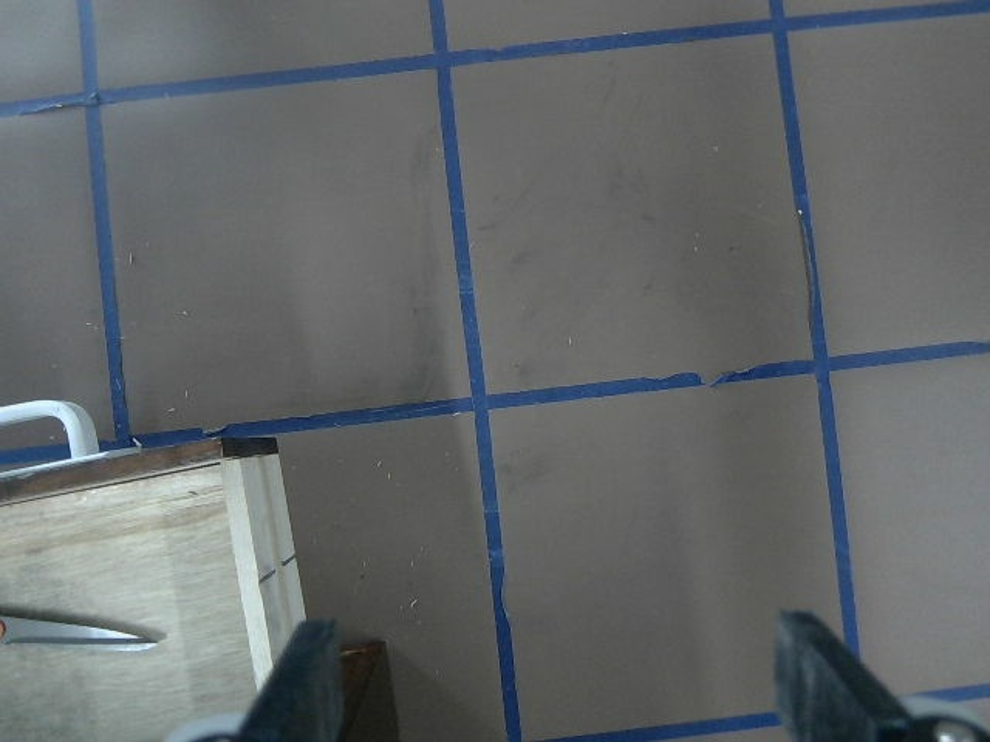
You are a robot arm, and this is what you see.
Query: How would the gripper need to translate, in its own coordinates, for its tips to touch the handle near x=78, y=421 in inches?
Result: 8.2 inches left, 0.7 inches up and 6.9 inches forward.
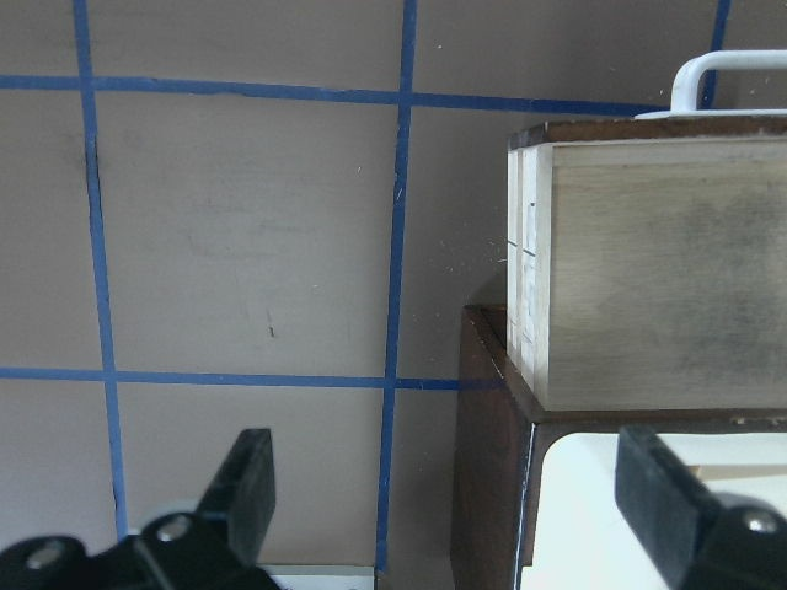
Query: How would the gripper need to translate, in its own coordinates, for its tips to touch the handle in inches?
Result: 6.5 inches right, 5.1 inches up and 6.7 inches forward.
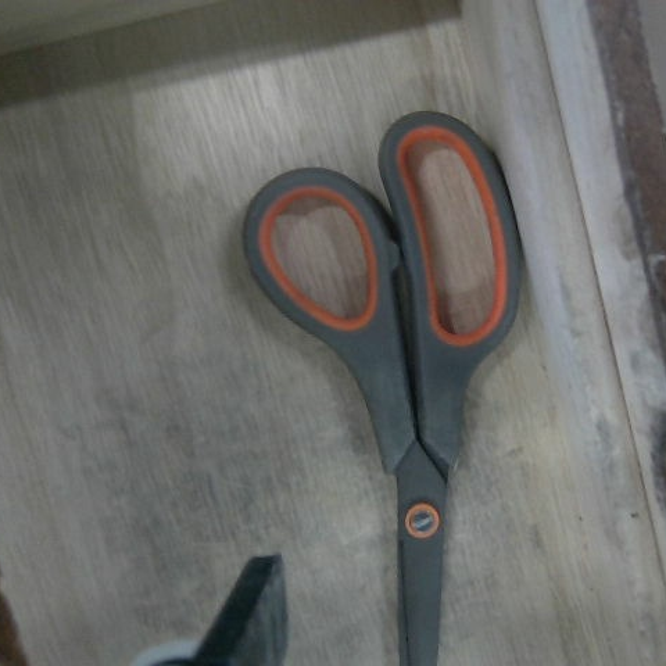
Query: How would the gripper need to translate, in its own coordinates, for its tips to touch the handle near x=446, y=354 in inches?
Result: 0.3 inches left, 1.9 inches up and 1.4 inches forward.
